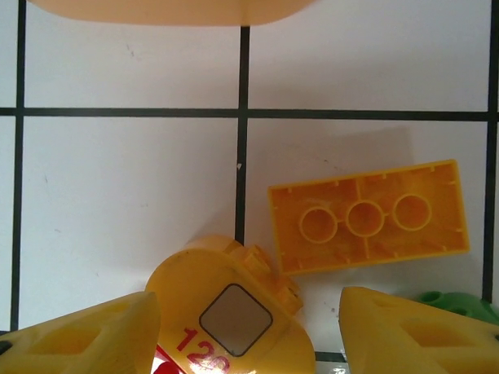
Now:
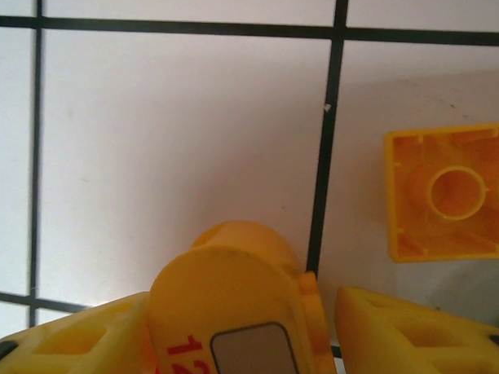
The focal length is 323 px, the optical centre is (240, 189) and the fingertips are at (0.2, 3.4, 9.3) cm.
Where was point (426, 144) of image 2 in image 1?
[294, 193]
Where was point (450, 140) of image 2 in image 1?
[310, 190]
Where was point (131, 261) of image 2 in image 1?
[97, 293]
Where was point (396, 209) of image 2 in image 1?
[280, 239]
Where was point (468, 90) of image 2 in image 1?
[335, 149]
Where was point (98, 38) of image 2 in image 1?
[66, 122]
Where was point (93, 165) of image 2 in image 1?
[64, 218]
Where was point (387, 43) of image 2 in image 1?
[277, 119]
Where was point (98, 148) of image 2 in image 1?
[68, 205]
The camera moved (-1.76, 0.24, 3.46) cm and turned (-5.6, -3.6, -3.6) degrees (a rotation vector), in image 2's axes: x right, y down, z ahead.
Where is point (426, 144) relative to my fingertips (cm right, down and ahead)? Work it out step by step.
Same point in image 1: (294, 193)
Lens distortion: small
Corrected for the turn = (294, 193) rotated by (5.6, 3.6, 3.6) degrees = (316, 165)
Parallax in x = 316 - 426 = -110 px
Pixels from centre = 316 - 240 = 76 px
Depth = (focal length · move right - pixels from centre · move ahead) / parallax = (323 · (-1.76) - 76 · 3.46) / (-110) = (-568.48 - 262.96) / (-110) = -831.44 / (-110) = 7.6 cm
Right of the camera = (x - centre x) · depth / focal length = (426 - 240) · 7.6 / 323 = 4.4 cm
Down from the camera = (y - centre y) · depth / focal length = (144 - 189) · 7.6 / 323 = -1.1 cm
From the fingertips = (right, down, depth) - fingertips = (4.4, -1.1, 7.6) - (0.2, 3.4, 9.3) = (4.2, -4.5, -1.7) cm
Between the fingers? no
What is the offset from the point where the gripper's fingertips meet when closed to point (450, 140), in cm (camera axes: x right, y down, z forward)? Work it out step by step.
Same point in image 1: (310, 190)
Lens distortion: small
Corrected for the turn = (310, 190) rotated by (5.6, 3.6, 3.6) degrees = (333, 163)
Parallax in x = 333 - 450 = -117 px
Pixels from centre = 333 - 240 = 93 px
Depth = (focal length · move right - pixels from centre · move ahead) / parallax = (323 · (-1.76) - 93 · 3.46) / (-117) = (-568.48 - 321.78) / (-117) = -890.26 / (-117) = 7.6 cm
Right of the camera = (x - centre x) · depth / focal length = (450 - 240) · 7.6 / 323 = 4.9 cm
Down from the camera = (y - centre y) · depth / focal length = (140 - 189) · 7.6 / 323 = -1.2 cm
From the fingertips = (right, down, depth) - fingertips = (4.9, -1.2, 7.6) - (0.2, 3.4, 9.3) = (4.7, -4.6, -1.7) cm
Between the fingers? no
